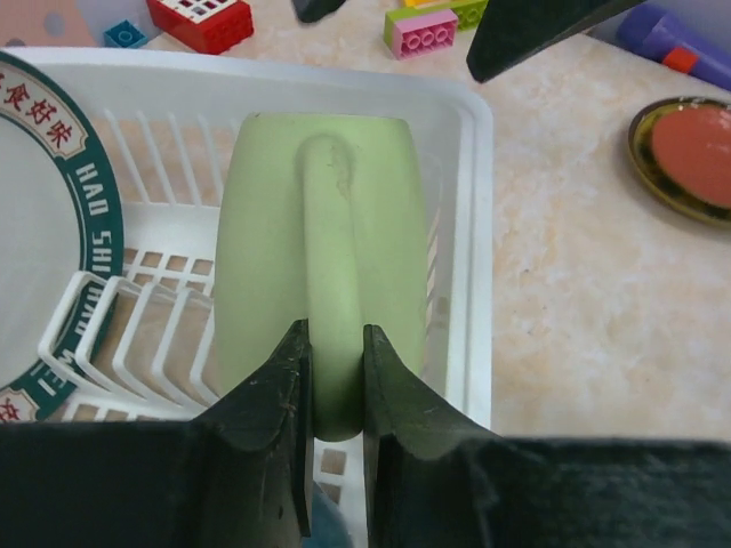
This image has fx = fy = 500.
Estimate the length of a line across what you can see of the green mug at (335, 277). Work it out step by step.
Physical size ≈ 7.1 cm
Edges: (216, 273), (426, 281)
Size in the image = √((426 - 216)² + (281 - 273)²) = 210 px
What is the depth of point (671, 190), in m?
0.397
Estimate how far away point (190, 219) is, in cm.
37.8
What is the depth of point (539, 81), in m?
0.494
